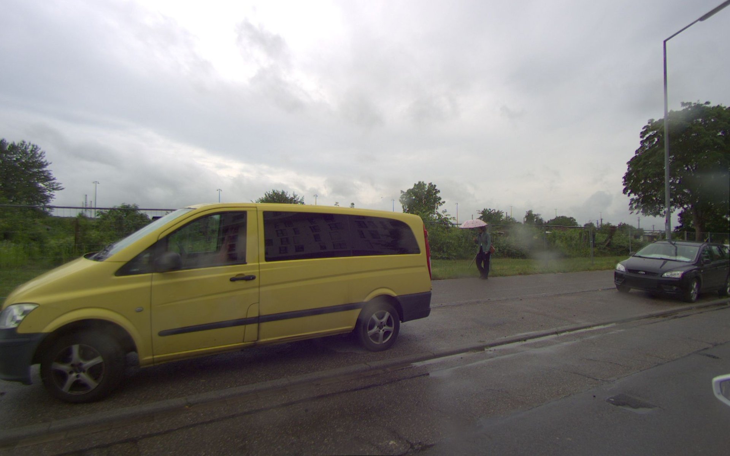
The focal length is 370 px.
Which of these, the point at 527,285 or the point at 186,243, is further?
the point at 527,285

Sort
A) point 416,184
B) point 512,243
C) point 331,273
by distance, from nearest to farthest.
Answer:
1. point 331,273
2. point 512,243
3. point 416,184

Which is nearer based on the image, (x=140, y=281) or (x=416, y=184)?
(x=140, y=281)

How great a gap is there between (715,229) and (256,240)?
2283 inches

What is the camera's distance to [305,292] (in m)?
4.43

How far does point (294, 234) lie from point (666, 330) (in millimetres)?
6526

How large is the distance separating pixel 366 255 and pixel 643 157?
5010 cm

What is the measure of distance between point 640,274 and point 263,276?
1013 cm

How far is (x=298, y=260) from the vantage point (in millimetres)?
4424

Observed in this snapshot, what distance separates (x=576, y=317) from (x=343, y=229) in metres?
5.45

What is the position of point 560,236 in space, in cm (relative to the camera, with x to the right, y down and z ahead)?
(1627, 44, 3164)

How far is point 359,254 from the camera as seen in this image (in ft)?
16.1

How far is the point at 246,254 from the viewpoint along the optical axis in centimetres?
415

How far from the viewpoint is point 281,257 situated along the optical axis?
4.31 metres

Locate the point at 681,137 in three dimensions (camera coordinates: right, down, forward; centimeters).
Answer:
(3278, -936, 3912)

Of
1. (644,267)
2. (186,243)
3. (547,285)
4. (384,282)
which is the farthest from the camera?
(547,285)

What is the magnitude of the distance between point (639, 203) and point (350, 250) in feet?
183

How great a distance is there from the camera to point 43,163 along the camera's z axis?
54192mm

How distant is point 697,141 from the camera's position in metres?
37.3

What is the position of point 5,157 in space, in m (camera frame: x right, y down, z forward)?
(-49.65, -9.71, 51.29)

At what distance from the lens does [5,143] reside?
163 ft

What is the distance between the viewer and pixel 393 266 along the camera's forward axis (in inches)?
203

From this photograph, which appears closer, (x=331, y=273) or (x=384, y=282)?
(x=331, y=273)
